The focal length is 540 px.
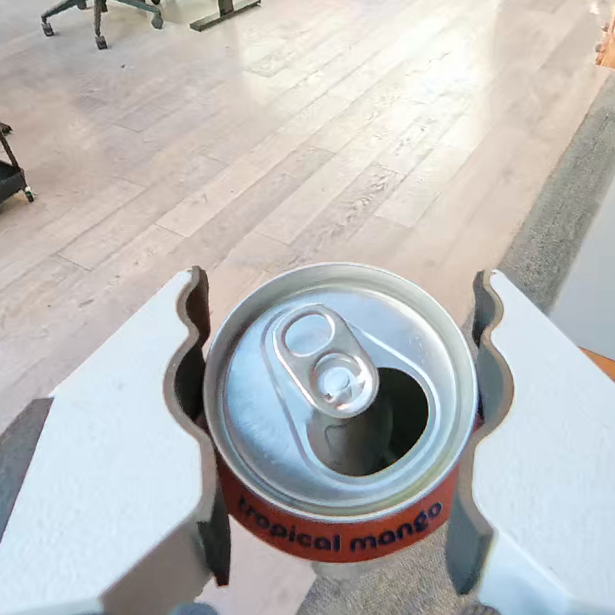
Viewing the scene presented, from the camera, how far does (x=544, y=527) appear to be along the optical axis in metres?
0.067

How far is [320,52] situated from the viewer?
3065mm

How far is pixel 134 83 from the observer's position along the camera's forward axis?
2831 millimetres

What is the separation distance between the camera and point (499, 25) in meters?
3.279

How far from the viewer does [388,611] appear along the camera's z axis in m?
1.107

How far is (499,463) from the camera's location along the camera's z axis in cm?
7.7

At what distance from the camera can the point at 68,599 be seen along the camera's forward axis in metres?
0.062

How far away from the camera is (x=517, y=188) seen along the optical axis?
2.130 meters
